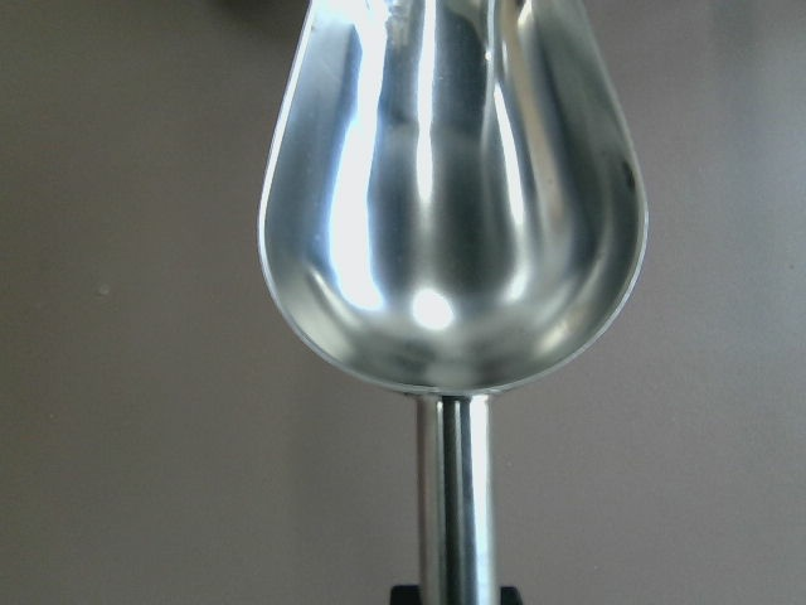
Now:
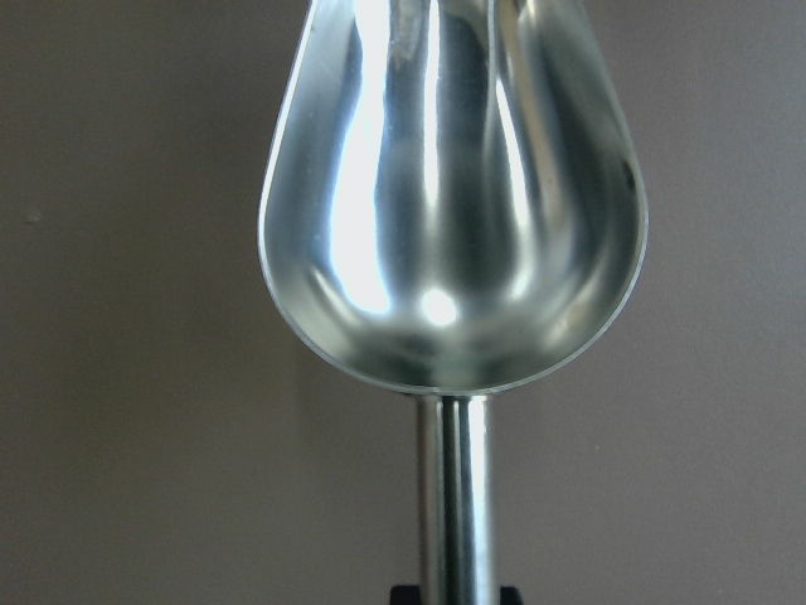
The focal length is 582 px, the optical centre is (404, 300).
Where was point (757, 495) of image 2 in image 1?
[622, 501]
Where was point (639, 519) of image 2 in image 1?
[540, 515]
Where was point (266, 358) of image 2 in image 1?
[284, 395]
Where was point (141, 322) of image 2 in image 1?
[195, 366]
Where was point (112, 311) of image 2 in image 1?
[174, 358]
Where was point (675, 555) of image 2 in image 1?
[565, 541]
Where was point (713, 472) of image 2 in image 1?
[592, 483]
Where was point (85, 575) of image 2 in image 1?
[143, 549]
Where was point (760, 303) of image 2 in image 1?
[627, 367]
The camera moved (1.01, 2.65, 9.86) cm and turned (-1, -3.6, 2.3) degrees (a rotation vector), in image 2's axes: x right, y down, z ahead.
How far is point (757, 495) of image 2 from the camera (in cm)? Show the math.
Same point in image 1: (622, 501)
Lens distortion: small
With the camera's turn undone = (622, 501) rotated by (1, 3.6, -2.3) degrees = (671, 485)
Shift in x = 671 - 757 = -86 px
Pixels from centre = 671 - 404 = 267 px
Depth = (focal length · move right - pixels from centre · move ahead) / shift = (582 · 1.01 - 267 · 9.86) / (-86) = (587.82 - 2632.62) / (-86) = -2044.8 / (-86) = 23.8 cm
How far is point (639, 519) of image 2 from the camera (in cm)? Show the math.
Same point in image 1: (540, 515)
Lens distortion: small
With the camera's turn undone = (540, 515) rotated by (1, 3.6, -2.3) degrees = (587, 501)
Shift in x = 587 - 639 = -52 px
Pixels from centre = 587 - 404 = 183 px
Depth = (focal length · move right - pixels from centre · move ahead) / shift = (582 · 1.01 - 183 · 9.86) / (-52) = (587.82 - 1804.38) / (-52) = -1216.56 / (-52) = 23.4 cm
